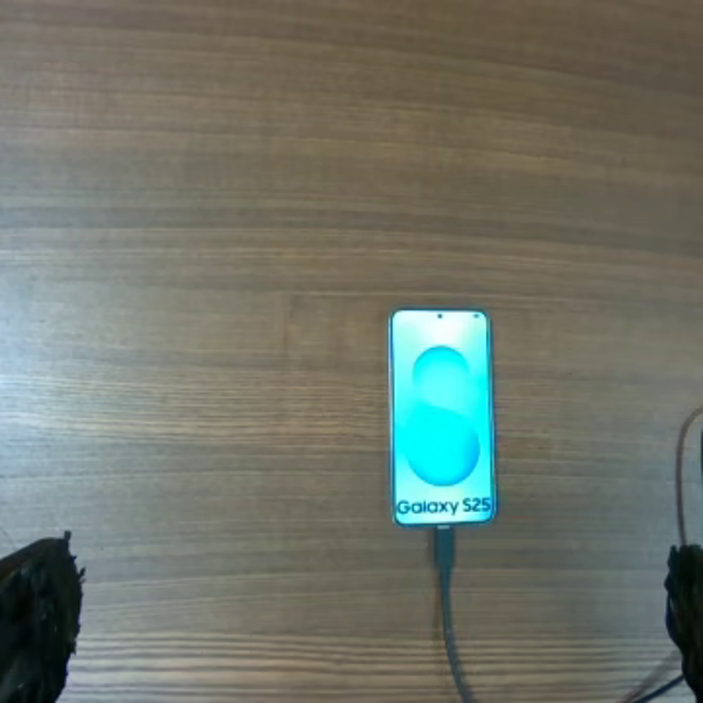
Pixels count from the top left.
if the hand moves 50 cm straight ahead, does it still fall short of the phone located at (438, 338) nope
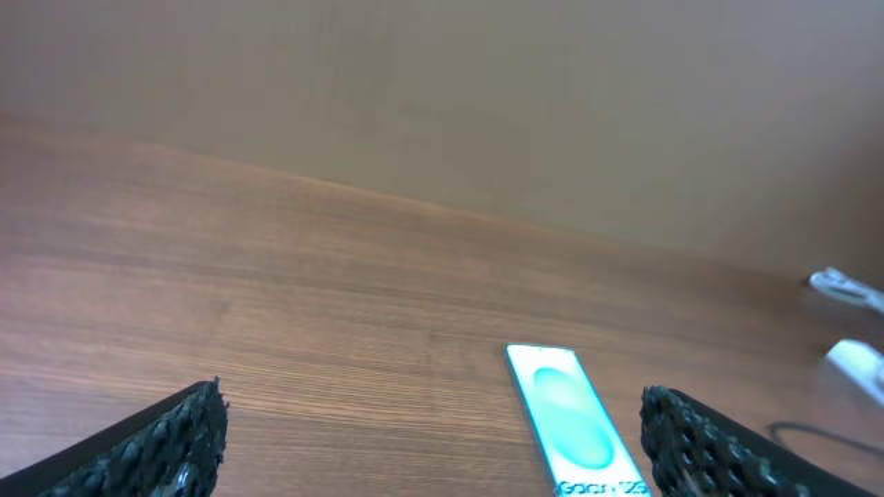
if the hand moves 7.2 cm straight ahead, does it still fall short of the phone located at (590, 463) yep
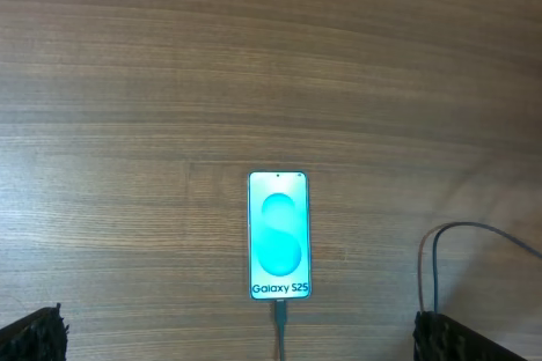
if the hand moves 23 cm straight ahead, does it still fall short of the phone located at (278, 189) yep
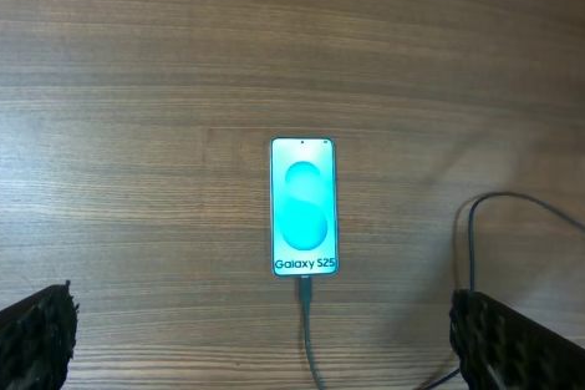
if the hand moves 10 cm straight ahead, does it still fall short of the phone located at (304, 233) yep
